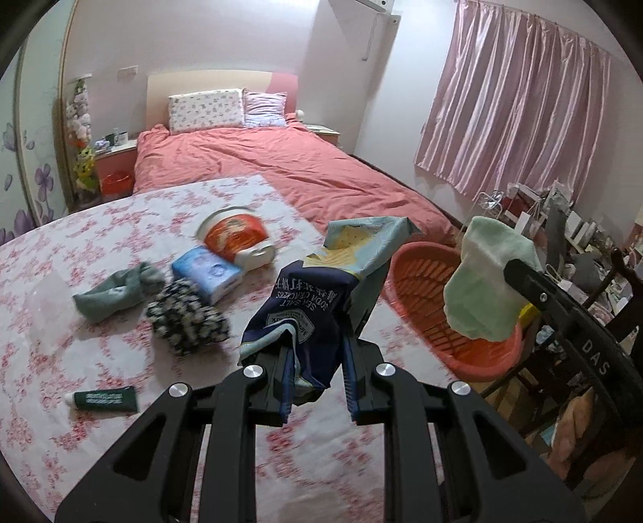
Measured from the camera, the closer of the red instant-noodle cup at x=236, y=237 and the basket at x=422, y=289 is the red instant-noodle cup.
Judging by eye, the blue tissue pack at x=206, y=273 is 236 millimeters from the camera.
Looking through the camera, the crumpled blue cracker wrapper at x=309, y=305 is about 104 millimeters away.
The black-and-white patterned sock at x=187, y=317 appears at a camera distance of 163 millimeters.
The green cloth at x=488, y=282 lies at roughly 149 millimeters from the camera.
The segment joining the crumpled blue cracker wrapper at x=309, y=305 and the black-and-white patterned sock at x=187, y=317 has a length of 115 millimeters.
The photo places point x=349, y=164 at a depth of 1508 millimeters.
